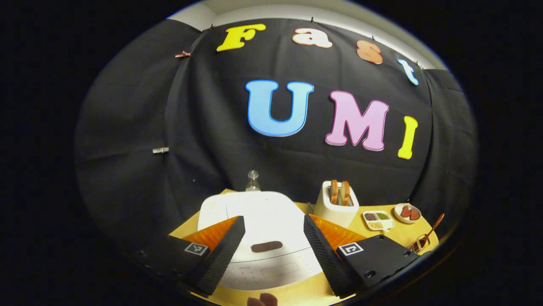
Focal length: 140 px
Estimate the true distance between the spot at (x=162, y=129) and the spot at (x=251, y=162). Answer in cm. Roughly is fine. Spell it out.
Fifty-nine centimetres
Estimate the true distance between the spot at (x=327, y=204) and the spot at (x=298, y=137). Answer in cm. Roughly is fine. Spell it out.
Thirty-six centimetres
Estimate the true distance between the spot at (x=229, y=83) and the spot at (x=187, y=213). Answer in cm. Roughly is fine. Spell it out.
Ninety-six centimetres
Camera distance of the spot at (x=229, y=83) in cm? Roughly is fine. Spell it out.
Sixty centimetres
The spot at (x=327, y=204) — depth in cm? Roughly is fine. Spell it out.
Thirty-six centimetres
